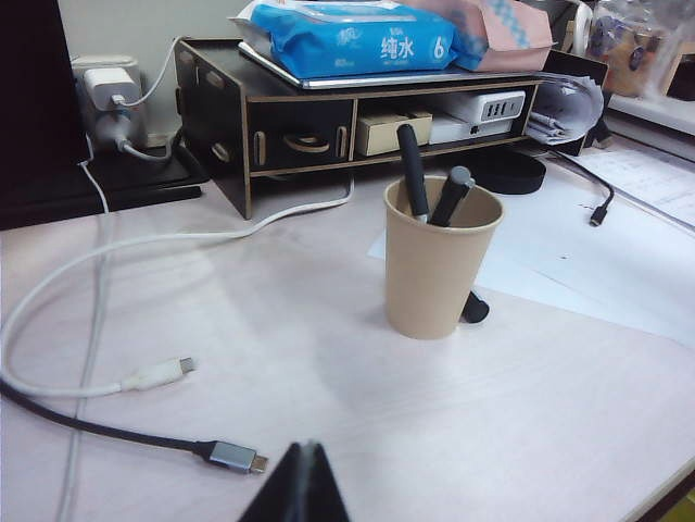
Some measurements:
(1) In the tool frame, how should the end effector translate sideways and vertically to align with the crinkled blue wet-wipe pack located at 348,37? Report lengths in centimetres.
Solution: 0.2 to the left, then 4.2 up
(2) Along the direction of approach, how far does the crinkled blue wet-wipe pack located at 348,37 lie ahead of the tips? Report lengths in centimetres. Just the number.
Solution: 39.6
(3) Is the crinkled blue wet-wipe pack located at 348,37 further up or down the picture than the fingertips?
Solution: up
